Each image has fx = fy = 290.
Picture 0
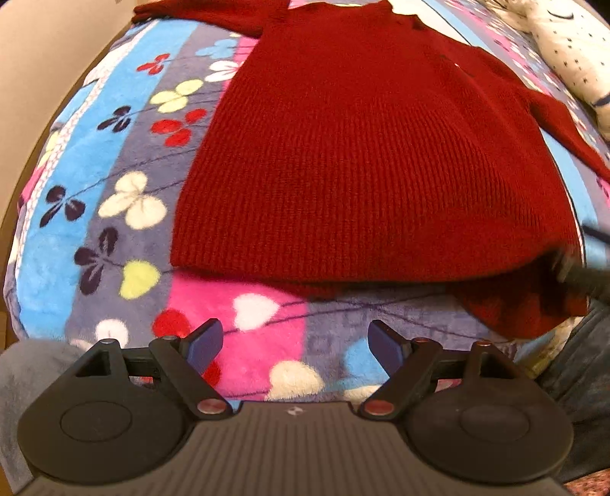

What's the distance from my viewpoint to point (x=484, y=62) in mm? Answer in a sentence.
The depth of point (x=484, y=62) is 363mm.
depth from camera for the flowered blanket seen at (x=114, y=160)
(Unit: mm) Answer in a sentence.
Seen from the camera, the flowered blanket seen at (x=114, y=160) lies at a depth of 246mm.
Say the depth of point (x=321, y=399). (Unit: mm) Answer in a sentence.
Point (x=321, y=399) has a depth from the camera of 196mm.
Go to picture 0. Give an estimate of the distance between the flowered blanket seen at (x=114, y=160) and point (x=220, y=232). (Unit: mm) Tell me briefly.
Straight-line distance, the flowered blanket seen at (x=114, y=160) to point (x=220, y=232): 163mm.
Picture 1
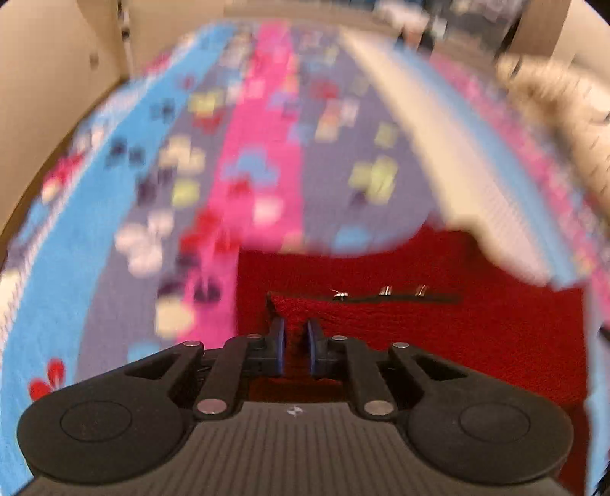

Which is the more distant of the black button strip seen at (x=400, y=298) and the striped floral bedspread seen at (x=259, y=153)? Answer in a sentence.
Of the black button strip seen at (x=400, y=298) and the striped floral bedspread seen at (x=259, y=153), the one with the larger depth is the striped floral bedspread.
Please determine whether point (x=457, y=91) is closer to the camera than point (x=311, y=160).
no
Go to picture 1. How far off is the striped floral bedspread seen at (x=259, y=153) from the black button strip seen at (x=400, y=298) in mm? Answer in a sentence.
distance from the black button strip seen at (x=400, y=298) to the striped floral bedspread seen at (x=259, y=153) is roughly 269mm
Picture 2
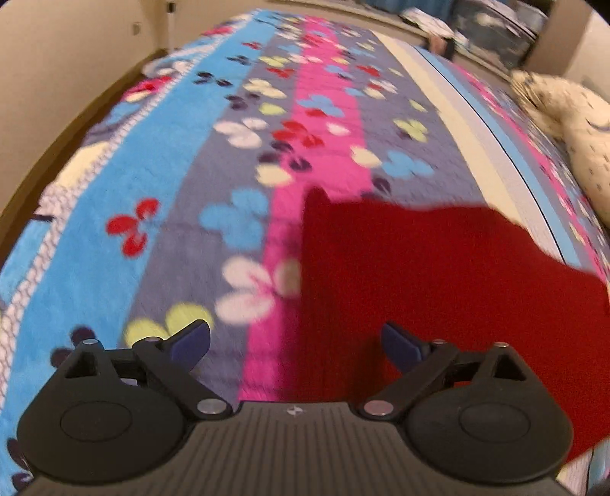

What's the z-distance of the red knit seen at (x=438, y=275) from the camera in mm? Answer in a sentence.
The camera sees the red knit seen at (x=438, y=275) at a depth of 220mm.
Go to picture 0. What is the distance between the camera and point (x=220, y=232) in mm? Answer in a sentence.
Relative to the camera, point (x=220, y=232) sits at a depth of 212mm.
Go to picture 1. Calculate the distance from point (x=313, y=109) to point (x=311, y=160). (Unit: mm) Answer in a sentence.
Point (x=313, y=109) and point (x=311, y=160) are 156mm apart.
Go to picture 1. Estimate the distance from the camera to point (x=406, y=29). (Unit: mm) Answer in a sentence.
Along the camera's viewing axis, point (x=406, y=29) is 1208mm out.
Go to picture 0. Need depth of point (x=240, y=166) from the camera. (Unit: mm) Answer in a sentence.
The estimated depth of point (x=240, y=166) from the camera is 228mm.
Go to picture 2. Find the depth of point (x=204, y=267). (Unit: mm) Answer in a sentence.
Seen from the camera, point (x=204, y=267) lies at a depth of 226mm.
